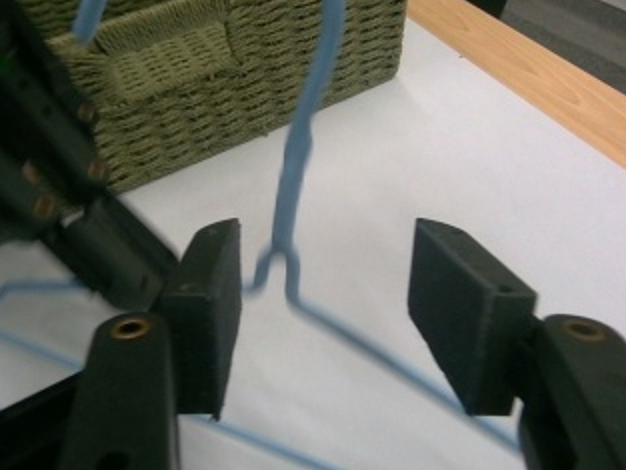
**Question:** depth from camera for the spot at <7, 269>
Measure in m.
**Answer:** around 0.293 m

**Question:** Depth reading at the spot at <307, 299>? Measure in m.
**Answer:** around 0.277 m

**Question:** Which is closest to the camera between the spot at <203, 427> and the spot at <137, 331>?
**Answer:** the spot at <137, 331>

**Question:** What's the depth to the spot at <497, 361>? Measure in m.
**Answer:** around 0.078 m

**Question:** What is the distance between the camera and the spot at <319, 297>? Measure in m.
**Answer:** around 0.278 m

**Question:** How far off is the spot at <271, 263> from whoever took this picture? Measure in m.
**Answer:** around 0.293 m

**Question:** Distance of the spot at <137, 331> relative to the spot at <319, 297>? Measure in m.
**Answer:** around 0.214 m

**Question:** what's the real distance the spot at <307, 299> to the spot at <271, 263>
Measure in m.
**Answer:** around 0.036 m

